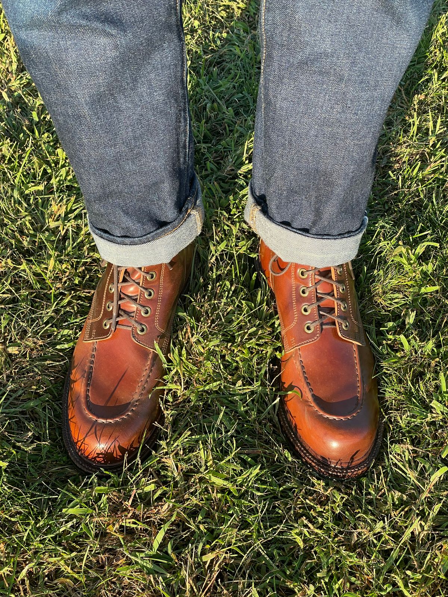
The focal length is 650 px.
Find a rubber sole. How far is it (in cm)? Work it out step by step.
Position in the image: (301, 447)
Edges: (255, 259), (345, 478)
Size in the image = sqrt((345 - 255)**2 + (478 - 259)**2) = 237 px
Real size ~ 25.0 cm
Distance = focal length * real size / size in the image = 650 * 25.0 / 237 = 68.6 cm
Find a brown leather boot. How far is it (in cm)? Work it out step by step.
Position in the image: (324, 368)
Edges: (303, 265), (346, 477)
Size in the image = sqrt((346 - 303)**2 + (477 - 265)**2) = 216 px
Real size ~ 23.3 cm
Distance = focal length * real size / size in the image = 650 * 23.3 / 216 = 70.1 cm
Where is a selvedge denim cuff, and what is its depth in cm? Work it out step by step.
Position in the image: (301, 240)
Edges: (244, 218), (355, 255)
Size in the image = sqrt((355 - 244)**2 + (255 - 218)**2) = 117 px
Real size ~ 12.2 cm
Distance = focal length * real size / size in the image = 650 * 12.2 / 117 = 67.8 cm
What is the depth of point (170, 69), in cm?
58.0
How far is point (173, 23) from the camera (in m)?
0.563
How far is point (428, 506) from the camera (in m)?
0.670
